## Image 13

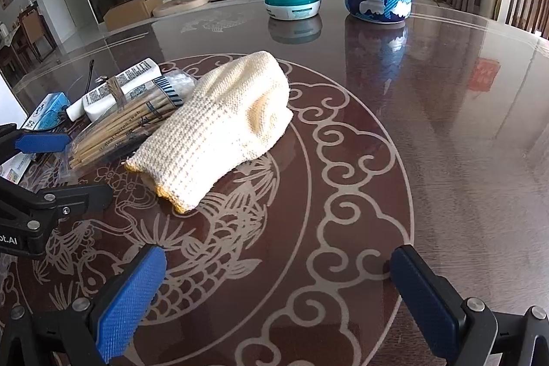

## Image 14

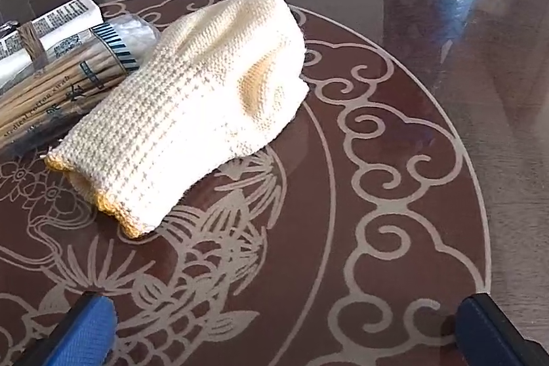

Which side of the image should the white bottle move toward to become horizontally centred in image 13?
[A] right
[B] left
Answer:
[A]
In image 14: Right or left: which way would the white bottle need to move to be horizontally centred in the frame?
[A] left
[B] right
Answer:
[B]
